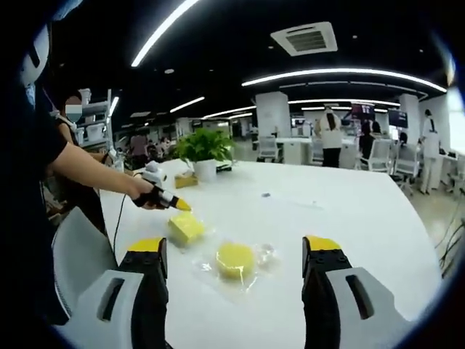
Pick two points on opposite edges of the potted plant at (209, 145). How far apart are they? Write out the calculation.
Physical size ≈ 25.1 cm
Edge pixels: (192, 163), (222, 133)
Apparent size = √((222 − 192)² + (163 − 133)²) = 42 px
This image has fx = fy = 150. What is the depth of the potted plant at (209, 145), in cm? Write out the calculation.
Depth = focal length × physical size / apparent size = 150 × 25.1 / 42 = 89.6 cm
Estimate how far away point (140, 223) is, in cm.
47.6
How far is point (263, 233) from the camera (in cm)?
39.6
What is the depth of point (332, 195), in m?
0.55
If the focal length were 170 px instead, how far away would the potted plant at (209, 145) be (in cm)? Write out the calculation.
Depth = focal length × physical size / apparent size = 170 × 25.1 / 42 = 101.6 cm
